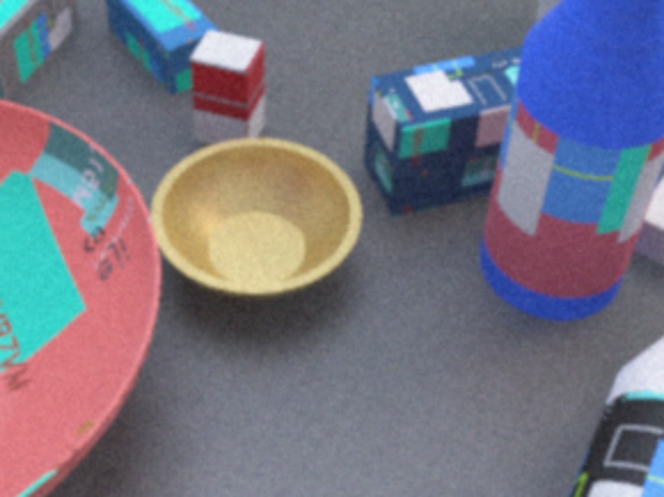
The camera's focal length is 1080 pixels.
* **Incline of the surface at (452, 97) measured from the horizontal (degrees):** 0
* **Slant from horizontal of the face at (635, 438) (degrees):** 32
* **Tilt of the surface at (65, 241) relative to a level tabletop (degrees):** 41
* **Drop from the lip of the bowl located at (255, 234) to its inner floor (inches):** 1
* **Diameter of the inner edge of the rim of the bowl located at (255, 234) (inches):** 3
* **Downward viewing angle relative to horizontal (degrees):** 49
